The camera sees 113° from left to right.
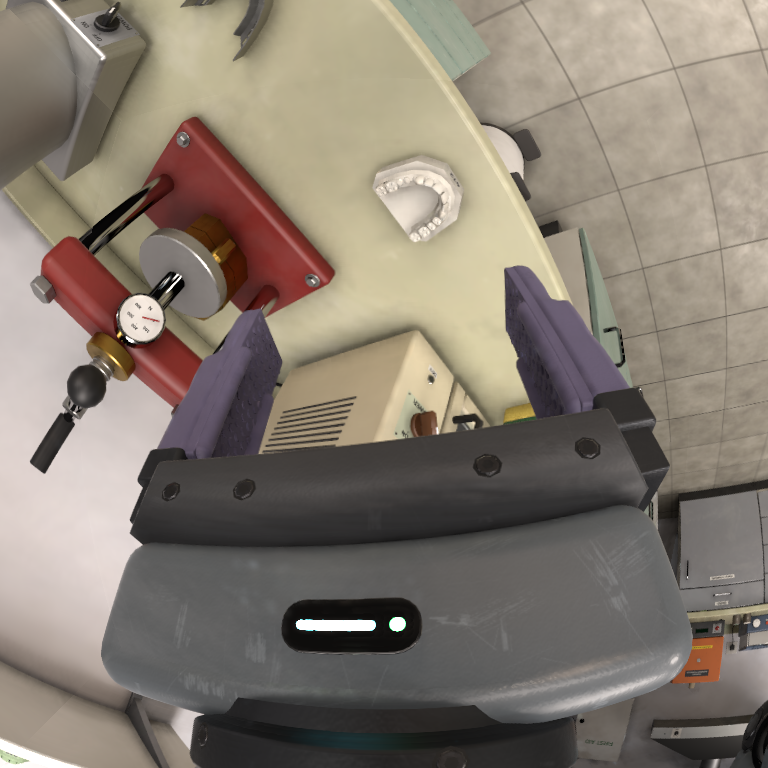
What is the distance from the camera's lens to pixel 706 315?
1.091m

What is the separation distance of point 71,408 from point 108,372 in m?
0.050

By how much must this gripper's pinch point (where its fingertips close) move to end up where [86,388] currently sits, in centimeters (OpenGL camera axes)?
(-17.7, -2.9, -3.3)

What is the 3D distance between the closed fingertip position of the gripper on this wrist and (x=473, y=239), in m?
0.232

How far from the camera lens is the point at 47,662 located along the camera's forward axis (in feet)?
1.005

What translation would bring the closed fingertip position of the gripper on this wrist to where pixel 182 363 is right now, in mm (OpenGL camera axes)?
(-182, -8, -167)

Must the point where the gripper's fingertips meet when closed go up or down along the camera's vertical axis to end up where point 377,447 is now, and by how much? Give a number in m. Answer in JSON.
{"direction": "down", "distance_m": 0.038}

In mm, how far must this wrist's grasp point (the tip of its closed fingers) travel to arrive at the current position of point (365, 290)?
294

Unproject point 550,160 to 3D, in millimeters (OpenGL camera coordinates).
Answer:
(487, 654, -938)

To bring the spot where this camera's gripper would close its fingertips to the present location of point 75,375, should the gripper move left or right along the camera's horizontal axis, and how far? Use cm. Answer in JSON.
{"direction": "left", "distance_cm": 18.5}

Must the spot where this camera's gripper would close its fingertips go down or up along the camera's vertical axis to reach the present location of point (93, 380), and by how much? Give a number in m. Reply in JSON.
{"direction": "down", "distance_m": 0.025}

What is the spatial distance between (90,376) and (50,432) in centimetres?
20.2

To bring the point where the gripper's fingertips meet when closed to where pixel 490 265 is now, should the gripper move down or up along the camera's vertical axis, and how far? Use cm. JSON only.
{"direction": "up", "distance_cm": 8.8}

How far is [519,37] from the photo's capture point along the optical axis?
68.2 centimetres

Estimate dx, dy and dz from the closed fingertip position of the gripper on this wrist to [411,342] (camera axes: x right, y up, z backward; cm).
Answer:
(3.0, 1.9, -28.0)

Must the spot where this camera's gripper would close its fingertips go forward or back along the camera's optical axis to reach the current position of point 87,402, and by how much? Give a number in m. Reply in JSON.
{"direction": "forward", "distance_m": 0.036}

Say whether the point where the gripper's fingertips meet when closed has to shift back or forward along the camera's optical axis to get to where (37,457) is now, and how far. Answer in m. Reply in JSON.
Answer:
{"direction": "forward", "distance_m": 0.124}

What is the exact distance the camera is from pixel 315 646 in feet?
0.138

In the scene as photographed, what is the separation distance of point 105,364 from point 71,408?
2.02 inches

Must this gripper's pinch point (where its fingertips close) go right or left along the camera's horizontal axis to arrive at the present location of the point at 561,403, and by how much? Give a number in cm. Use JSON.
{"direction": "right", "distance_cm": 4.5}
